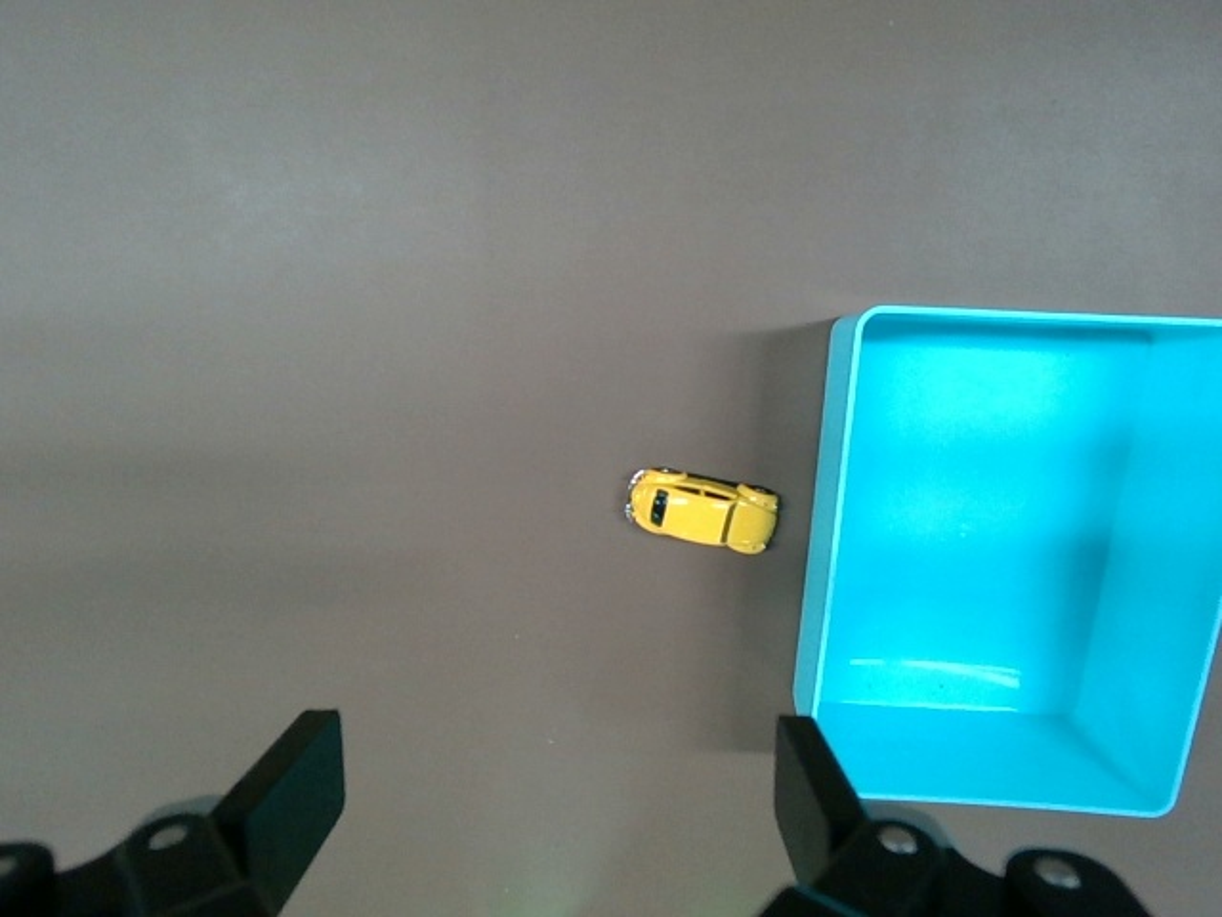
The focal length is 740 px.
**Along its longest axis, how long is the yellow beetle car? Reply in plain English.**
The span of the yellow beetle car along its longest direction is 10.5 centimetres.

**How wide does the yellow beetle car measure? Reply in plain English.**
A gripper closing on the yellow beetle car needs an opening of about 4.5 centimetres.

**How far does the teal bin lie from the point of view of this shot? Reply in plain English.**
From the look of it, the teal bin is 55.6 centimetres from the camera.

